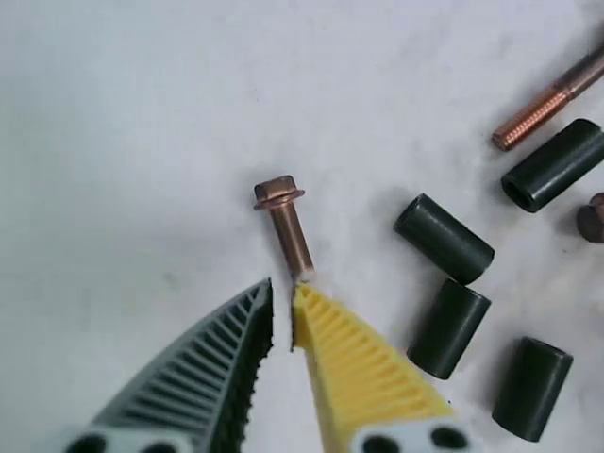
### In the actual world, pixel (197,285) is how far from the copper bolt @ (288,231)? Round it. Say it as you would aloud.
Five centimetres

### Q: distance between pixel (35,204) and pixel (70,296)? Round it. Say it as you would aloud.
Four centimetres

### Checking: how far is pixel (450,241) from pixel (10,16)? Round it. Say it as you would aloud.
Twenty centimetres

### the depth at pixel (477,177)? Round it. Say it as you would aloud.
Seventeen centimetres

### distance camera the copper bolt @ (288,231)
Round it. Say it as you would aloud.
Sixteen centimetres

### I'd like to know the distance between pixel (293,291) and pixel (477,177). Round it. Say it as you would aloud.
Eight centimetres

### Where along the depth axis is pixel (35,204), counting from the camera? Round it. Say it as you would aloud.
Eighteen centimetres

